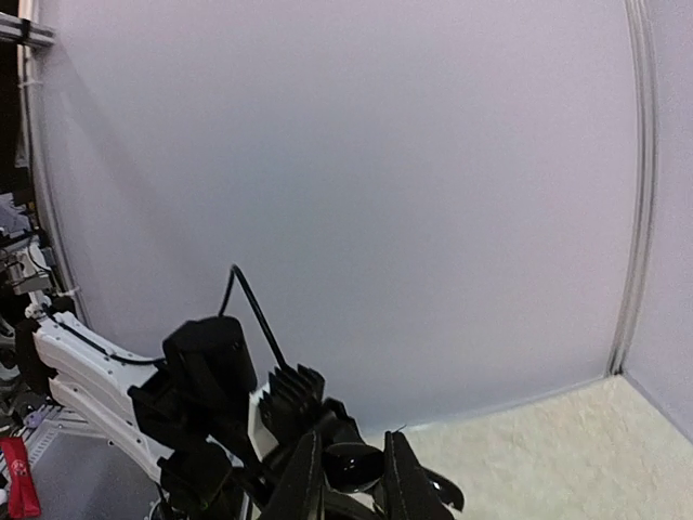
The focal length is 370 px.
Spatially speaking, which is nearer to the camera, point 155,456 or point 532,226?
point 155,456

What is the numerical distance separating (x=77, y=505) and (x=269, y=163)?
2.077 feet

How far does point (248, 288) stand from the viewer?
524 millimetres

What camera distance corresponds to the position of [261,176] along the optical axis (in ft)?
1.589

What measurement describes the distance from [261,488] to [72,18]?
26.16 inches

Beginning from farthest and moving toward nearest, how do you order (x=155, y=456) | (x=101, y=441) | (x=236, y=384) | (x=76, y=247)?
(x=101, y=441) > (x=76, y=247) > (x=155, y=456) > (x=236, y=384)

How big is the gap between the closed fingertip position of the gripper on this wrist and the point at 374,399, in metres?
0.553

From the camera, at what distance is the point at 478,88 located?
18.28 inches

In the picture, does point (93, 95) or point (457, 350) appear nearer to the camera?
point (93, 95)

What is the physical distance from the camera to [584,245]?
55.2 cm

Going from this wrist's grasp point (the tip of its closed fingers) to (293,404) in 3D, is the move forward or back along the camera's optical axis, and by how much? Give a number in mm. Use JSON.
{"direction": "forward", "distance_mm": 92}

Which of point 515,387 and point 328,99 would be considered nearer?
point 328,99

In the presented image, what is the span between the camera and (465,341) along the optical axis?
58.8cm

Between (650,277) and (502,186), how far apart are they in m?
0.360

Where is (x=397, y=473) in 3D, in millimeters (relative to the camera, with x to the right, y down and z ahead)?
(11, 47, 70)

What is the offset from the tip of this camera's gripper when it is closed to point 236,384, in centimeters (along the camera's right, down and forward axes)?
(-9.0, 4.7, 18.1)

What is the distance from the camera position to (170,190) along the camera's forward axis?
480 millimetres

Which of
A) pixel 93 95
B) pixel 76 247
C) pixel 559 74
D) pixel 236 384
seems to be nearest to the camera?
pixel 236 384

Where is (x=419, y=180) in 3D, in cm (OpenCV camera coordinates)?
(9.9, -10.9, 50.2)

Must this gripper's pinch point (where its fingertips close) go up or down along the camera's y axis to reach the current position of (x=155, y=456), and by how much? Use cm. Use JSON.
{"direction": "down", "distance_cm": 17.3}

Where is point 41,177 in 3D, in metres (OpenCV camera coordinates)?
(-0.492, -0.131, 0.441)

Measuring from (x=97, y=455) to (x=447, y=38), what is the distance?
2.975 ft

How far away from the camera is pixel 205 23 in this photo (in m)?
0.409

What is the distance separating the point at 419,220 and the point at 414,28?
273mm

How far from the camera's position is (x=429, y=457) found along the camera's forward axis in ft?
1.666

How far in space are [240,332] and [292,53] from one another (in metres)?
0.363

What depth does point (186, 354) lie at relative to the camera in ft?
0.853
